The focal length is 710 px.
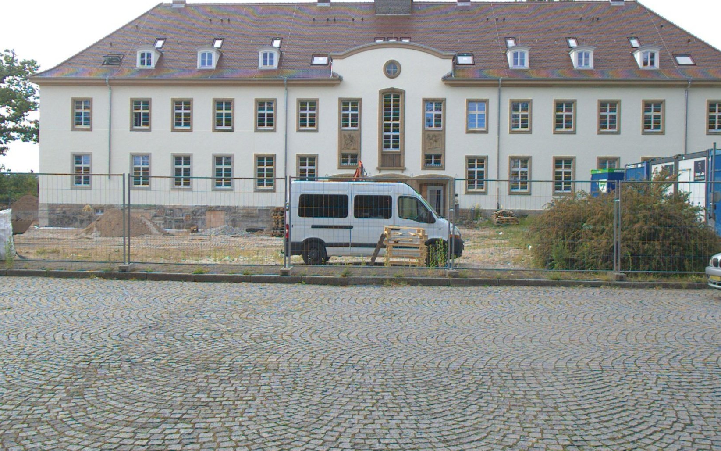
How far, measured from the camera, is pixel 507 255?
73.1 feet

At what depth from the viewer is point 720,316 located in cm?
991

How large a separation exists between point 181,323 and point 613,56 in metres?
47.6

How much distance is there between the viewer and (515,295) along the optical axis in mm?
12446

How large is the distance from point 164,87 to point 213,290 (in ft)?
131

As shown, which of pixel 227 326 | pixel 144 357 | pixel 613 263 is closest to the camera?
pixel 144 357

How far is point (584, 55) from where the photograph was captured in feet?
161

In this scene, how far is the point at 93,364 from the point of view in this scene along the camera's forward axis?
6.72 meters

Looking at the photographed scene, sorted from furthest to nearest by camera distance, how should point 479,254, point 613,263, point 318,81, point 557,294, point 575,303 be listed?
point 318,81 > point 479,254 > point 613,263 > point 557,294 > point 575,303

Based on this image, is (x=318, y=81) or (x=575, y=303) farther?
(x=318, y=81)

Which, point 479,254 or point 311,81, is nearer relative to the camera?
point 479,254

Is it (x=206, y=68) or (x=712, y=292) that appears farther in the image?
(x=206, y=68)

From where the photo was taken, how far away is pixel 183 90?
163 feet

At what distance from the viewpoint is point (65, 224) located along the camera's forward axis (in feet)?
165

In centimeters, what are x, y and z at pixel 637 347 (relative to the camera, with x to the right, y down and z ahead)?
(298, 125, 771)

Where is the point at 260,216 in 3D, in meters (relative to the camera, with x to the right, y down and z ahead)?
(-7.05, -0.56, 49.62)

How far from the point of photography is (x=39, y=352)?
7.11m

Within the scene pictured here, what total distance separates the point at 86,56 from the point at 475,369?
51.8m

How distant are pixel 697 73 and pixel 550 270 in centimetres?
3941

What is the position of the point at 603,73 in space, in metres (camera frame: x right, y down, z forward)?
(16.65, -9.87, 48.39)

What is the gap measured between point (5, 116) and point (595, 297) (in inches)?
2976

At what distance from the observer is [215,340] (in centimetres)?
792

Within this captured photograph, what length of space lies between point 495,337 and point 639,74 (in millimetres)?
44592
